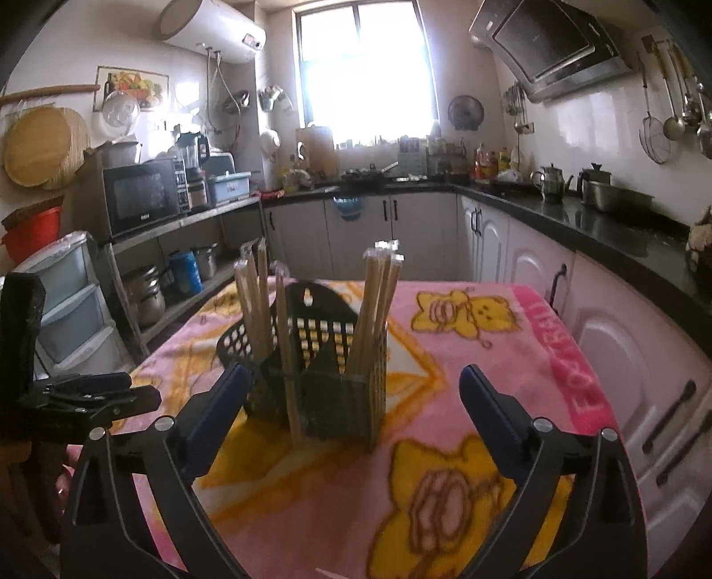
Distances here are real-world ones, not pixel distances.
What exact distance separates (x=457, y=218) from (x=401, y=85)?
4.263 ft

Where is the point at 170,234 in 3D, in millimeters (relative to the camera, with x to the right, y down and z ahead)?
(-1094, -347, 1340)

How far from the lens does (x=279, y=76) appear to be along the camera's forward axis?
1.76 m

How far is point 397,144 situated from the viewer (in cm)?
193.5

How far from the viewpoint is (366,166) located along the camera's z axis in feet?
6.70

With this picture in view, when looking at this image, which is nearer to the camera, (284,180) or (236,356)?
(236,356)

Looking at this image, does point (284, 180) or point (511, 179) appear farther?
point (284, 180)

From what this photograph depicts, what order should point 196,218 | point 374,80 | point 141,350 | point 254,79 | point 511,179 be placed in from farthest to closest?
1. point 374,80
2. point 254,79
3. point 511,179
4. point 196,218
5. point 141,350

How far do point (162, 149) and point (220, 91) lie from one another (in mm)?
742

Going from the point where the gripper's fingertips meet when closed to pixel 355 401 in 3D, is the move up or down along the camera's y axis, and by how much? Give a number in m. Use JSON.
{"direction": "down", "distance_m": 0.063}

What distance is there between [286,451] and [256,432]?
5.1 centimetres

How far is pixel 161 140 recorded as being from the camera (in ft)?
3.73

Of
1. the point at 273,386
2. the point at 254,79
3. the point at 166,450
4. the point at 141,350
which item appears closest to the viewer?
the point at 166,450

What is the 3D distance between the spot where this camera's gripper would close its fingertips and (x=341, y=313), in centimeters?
16.1

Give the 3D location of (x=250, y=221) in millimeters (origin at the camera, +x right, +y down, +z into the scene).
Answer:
(-720, -495, 1770)

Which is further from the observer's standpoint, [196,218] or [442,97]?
[442,97]

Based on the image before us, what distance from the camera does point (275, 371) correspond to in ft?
0.85

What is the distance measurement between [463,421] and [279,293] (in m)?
0.26

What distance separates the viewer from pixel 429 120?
1.85 metres

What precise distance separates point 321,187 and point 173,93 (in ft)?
4.55

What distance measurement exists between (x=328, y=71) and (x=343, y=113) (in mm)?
467

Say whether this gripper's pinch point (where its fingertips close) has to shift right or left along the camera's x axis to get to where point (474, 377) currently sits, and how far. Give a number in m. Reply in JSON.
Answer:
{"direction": "right", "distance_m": 0.046}

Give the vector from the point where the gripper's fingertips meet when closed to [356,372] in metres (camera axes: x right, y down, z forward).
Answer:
(0.002, 0.045, 0.142)

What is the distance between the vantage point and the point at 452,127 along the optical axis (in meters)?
1.76

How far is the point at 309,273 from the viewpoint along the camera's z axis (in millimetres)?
1904

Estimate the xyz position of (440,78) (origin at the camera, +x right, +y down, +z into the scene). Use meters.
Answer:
(0.692, -1.711, 1.607)

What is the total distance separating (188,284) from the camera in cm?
109.1
